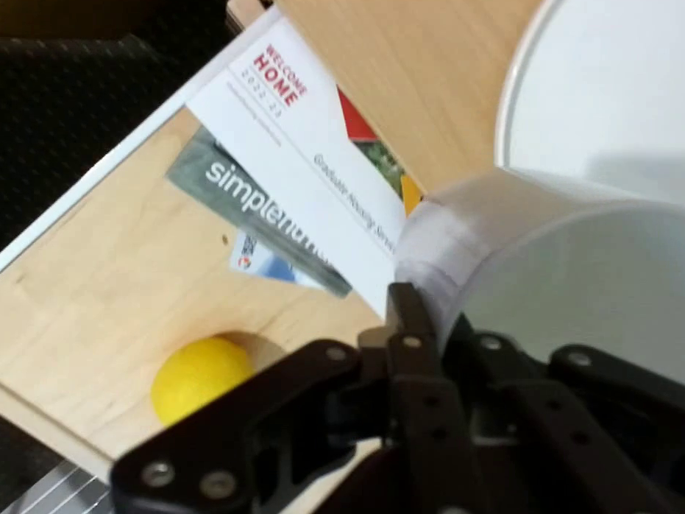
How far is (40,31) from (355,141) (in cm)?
32.0

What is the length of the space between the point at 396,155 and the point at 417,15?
79mm

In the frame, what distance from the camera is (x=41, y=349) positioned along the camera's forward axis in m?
0.372

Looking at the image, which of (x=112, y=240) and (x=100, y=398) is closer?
(x=112, y=240)

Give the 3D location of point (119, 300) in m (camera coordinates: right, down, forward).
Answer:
(-0.155, 0.030, 0.370)

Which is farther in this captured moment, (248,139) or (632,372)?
(248,139)

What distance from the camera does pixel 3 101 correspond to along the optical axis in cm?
94.5

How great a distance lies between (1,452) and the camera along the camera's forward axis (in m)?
1.143

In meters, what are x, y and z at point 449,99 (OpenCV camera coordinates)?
(0.064, -0.095, 0.327)

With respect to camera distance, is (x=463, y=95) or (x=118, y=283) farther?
(x=118, y=283)

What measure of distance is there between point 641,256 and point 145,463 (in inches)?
6.93

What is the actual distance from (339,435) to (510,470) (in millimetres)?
43

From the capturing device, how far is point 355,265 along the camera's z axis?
393 millimetres

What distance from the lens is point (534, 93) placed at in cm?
33.2

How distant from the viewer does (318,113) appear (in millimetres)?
344

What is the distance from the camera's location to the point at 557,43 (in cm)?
32.4

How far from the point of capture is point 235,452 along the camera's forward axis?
0.292 ft

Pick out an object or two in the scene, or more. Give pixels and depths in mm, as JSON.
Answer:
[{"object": "mug", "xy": [615, 306], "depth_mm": 205}, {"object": "pulled-out top drawer", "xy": [55, 298], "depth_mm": 360}, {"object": "long white printed sheet", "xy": [305, 167], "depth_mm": 357}, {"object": "small blue-and-white card", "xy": [271, 265], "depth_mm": 382}, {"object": "lemon", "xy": [198, 379], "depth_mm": 351}, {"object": "plate", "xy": [658, 79], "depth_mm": 345}]
